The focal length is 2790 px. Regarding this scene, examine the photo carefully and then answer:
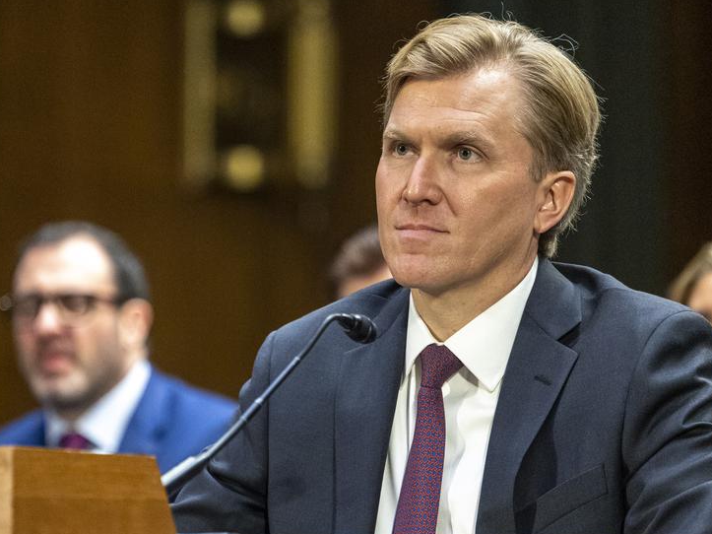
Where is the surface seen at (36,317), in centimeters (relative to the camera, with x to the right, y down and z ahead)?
(-107, 17, 937)

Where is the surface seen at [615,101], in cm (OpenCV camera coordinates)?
(93, -59, 993)

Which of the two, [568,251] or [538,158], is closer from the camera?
[538,158]

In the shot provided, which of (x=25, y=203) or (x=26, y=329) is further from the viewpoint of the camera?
(x=25, y=203)

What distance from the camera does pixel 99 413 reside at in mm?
9637

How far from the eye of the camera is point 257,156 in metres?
12.9

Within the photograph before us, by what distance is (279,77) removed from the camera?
12972 millimetres

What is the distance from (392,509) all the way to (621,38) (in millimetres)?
5568

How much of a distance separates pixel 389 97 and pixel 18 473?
1.77m

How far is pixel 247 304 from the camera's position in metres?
13.0

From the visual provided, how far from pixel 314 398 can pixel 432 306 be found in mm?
265

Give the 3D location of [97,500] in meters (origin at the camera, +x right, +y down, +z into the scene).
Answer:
(-0.33, 0.30, 3.56)

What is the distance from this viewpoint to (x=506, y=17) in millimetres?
9295

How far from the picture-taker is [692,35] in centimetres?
1067

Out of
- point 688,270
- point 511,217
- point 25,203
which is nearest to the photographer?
point 511,217

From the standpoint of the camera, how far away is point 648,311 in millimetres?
4552

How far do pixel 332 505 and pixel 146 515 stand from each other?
1.02 m

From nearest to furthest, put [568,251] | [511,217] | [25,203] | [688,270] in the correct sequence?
[511,217], [688,270], [568,251], [25,203]

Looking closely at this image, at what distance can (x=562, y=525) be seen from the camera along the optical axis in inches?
169

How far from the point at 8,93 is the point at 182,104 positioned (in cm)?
80

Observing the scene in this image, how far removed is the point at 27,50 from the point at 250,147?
115cm

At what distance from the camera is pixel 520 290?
4858mm

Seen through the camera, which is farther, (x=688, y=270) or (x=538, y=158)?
(x=688, y=270)
